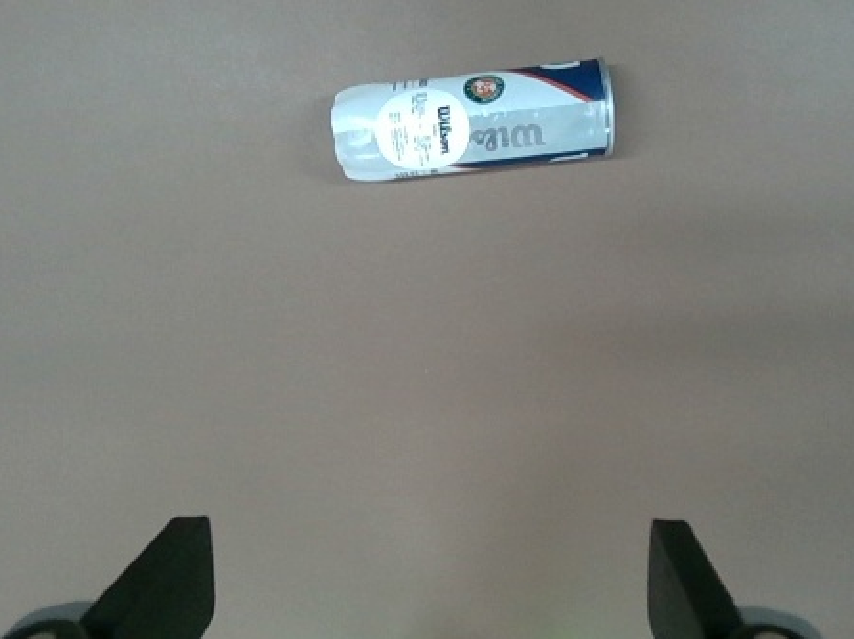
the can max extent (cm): 21.2
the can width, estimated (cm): 6.9
